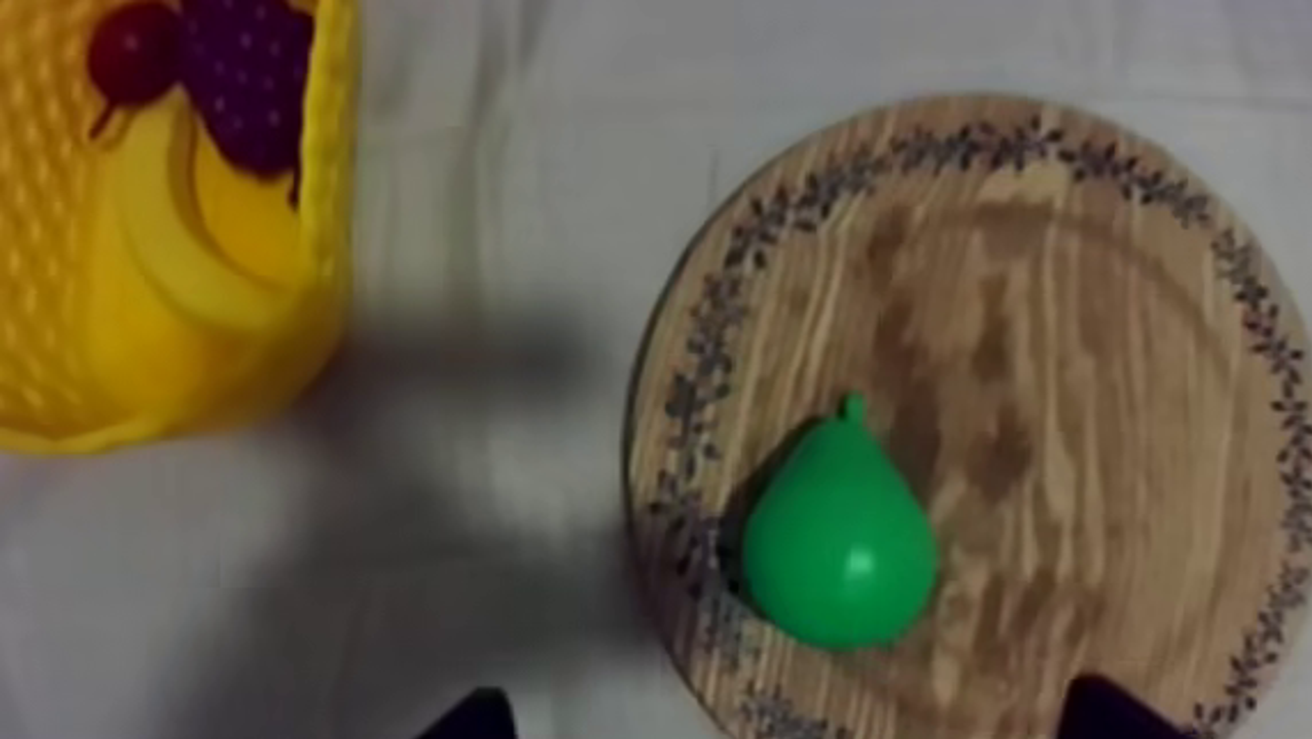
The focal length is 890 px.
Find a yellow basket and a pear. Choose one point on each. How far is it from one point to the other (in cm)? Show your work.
Yellow basket: pixel (69, 345), depth ≈ 30.7 cm
Pear: pixel (842, 545), depth ≈ 32.0 cm
Difference across the image ≈ 35.2 cm
Depth difference = 32.0 − 30.7 = 1.3 cm
Straight-line distance = √(difference across the image² + depth difference²) = √(35.2² + 1.3²) = 35.2 cm
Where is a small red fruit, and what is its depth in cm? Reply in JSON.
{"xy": [136, 49], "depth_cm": 29.0}
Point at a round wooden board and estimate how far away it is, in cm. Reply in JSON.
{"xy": [1081, 345], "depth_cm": 38.6}
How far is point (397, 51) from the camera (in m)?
0.348
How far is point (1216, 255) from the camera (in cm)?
39.0
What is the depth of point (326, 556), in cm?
34.3
